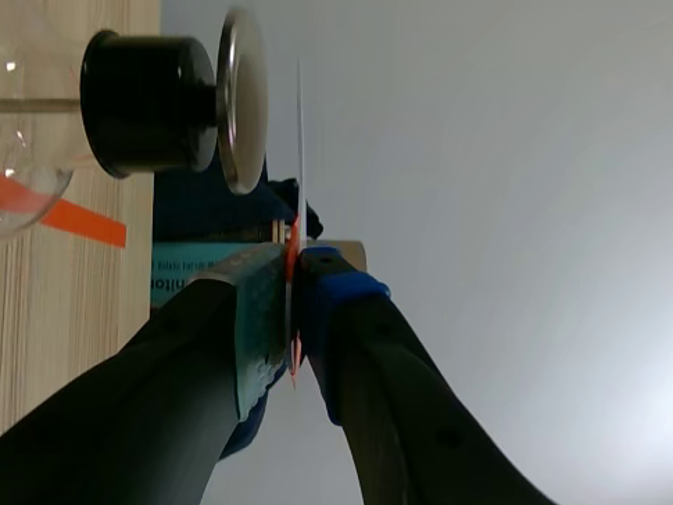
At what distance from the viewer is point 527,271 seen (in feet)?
4.039

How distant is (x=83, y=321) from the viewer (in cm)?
38.0

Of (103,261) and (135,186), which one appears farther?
(135,186)

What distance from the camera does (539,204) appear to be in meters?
1.125

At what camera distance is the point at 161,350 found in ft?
0.270

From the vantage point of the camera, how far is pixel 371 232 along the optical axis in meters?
1.179

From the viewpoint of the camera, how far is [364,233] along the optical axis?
118.2cm

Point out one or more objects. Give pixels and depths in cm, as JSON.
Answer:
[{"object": "metal top plate", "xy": [240, 100], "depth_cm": 14.2}]

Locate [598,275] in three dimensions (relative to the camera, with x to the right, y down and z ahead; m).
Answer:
(0.604, 0.053, 1.234)

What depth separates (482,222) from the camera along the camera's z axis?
1155 millimetres

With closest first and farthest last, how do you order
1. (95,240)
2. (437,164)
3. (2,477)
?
(2,477)
(95,240)
(437,164)

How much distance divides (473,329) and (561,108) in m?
0.580

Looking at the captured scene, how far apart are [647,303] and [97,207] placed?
1286 millimetres

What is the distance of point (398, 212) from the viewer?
114.7cm

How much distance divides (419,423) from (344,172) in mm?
1043

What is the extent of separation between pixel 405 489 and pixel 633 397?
1.703m

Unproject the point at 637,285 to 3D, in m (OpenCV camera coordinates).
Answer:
(0.704, 0.076, 1.249)

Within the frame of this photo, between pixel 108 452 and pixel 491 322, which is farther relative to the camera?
pixel 491 322
